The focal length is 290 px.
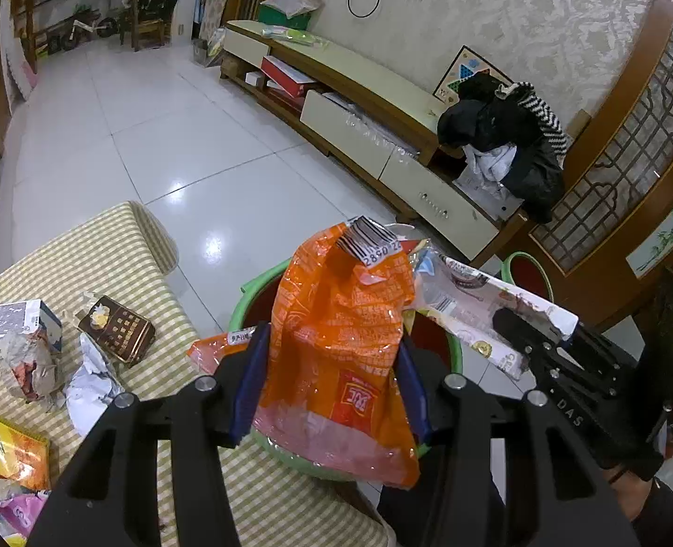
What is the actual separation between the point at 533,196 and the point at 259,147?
111.1 cm

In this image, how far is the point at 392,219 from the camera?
1147 millimetres

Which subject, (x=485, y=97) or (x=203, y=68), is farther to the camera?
(x=203, y=68)

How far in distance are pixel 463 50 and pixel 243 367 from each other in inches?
54.10

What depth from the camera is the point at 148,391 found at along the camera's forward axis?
0.693 feet

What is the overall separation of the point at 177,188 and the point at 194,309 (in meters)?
0.496

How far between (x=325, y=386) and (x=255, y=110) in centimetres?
159.9

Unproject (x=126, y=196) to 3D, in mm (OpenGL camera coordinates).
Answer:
(-776, 271, -824)

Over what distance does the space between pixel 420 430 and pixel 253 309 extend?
0.753 feet

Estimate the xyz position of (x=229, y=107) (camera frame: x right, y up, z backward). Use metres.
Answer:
(-0.579, 0.890, -1.295)

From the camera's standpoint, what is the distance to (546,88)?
0.748 metres

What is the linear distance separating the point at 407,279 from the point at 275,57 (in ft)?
4.883

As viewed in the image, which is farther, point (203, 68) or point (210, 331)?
point (203, 68)

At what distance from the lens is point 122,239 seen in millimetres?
278

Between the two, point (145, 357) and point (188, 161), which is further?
point (188, 161)

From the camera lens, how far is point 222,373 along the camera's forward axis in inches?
3.20

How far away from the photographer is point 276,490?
0.200 metres

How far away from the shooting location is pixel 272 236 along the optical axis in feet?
3.047

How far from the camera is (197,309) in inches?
28.51

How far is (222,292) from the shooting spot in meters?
0.774

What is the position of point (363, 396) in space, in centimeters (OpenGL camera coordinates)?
(1.0, -4.8, -10.5)

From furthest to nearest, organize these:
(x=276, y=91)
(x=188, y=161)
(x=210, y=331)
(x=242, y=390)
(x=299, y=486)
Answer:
1. (x=276, y=91)
2. (x=188, y=161)
3. (x=210, y=331)
4. (x=299, y=486)
5. (x=242, y=390)

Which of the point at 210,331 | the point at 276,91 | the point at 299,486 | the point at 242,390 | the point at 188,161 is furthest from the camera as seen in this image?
the point at 276,91
